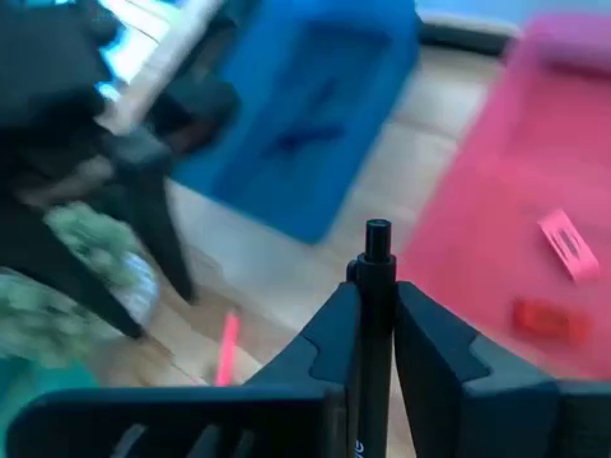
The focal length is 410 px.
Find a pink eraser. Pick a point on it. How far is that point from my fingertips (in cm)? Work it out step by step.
Where the fingertips would meet: at (381, 300), depth ~ 10.9 cm
Pink eraser: at (569, 246), depth ~ 31.2 cm
Ahead = object depth - fingertip depth = 31.2 - 10.9 = 20.3 cm
Right of the fingertips ~ 16.3 cm
Down from the fingertips ~ -0.6 cm
Straight-line distance = sqrt(ahead**2 + right**2 + down**2) = sqrt(20.3**2 + 16.3**2 + (-0.6)**2) = 26.0 cm
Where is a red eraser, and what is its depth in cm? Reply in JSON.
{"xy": [550, 319], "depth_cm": 30.3}
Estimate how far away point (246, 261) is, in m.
0.421
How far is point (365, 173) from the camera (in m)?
0.409
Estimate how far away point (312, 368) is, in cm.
6.3
